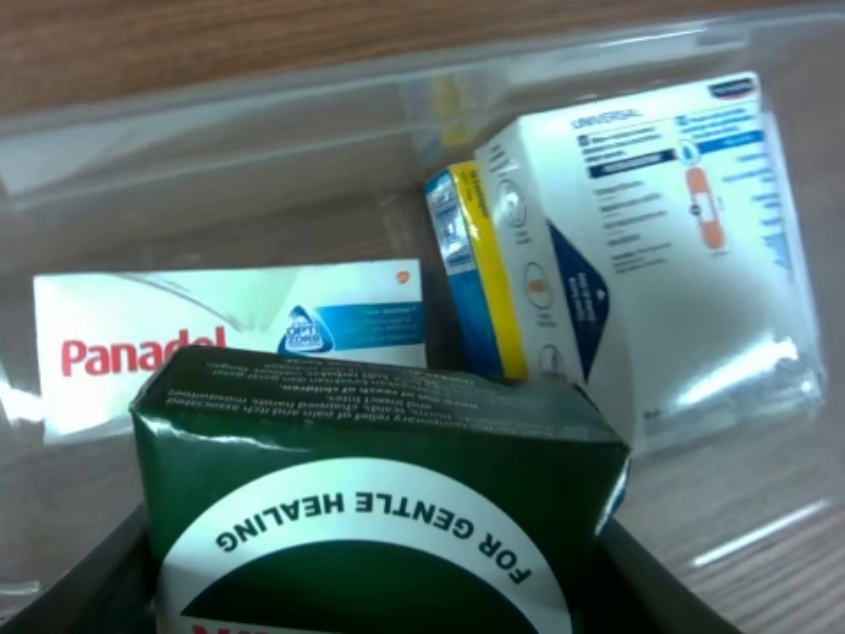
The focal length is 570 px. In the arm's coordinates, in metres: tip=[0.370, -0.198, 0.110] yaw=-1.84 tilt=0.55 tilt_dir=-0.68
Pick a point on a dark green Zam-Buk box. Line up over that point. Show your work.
Dark green Zam-Buk box: pixel (382, 499)
Going straight down, the gripper lands at: (366, 520)
Error right in the picture ≈ -0.004 m
Error up in the picture ≈ 0.011 m
Picture right, in the arm's axes = (cos(yaw), sin(yaw)) = (cos(-1.84), sin(-1.84)) = (-0.266, -0.964)
Picture up, in the arm's axes = (-sin(yaw), cos(yaw)) = (0.964, -0.266)
Move = error right × picture right + error up × picture up = -0.004 × (-0.266, -0.964) + 0.011 × (0.964, -0.266) = (0.012, 0.001) m
New position = tip + move = (0.370, -0.198) + (0.012, 0.001) = (0.382, -0.197) m
Distance to move = √(0.012² + 0.001²) = 0.012 m
Lined up to begin with (within 0.02 m)? 0.012 < 0.02, so yes
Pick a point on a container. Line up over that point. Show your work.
Container: pixel (261, 173)
Going straight down, the gripper lands at: (366, 520)
Error right in the picture ≈ -0.013 m
Error up in the picture ≈ 0.092 m
Picture right, in the arm's axes = (cos(yaw), sin(yaw)) = (cos(-1.84), sin(-1.84)) = (-0.266, -0.964)
Picture up, in the arm's axes = (-sin(yaw), cos(yaw)) = (0.964, -0.266)
Move = error right × picture right + error up × picture up = -0.013 × (-0.266, -0.964) + 0.092 × (0.964, -0.266) = (0.092, -0.012) m
New position = tip + move = (0.370, -0.198) + (0.092, -0.012) = (0.462, -0.210) m
Distance to move = √(0.092² + (-0.012)²) = 0.093 m
Lined up to begin with (within 0.02 m)? 0.093 ≥ 0.02, so no
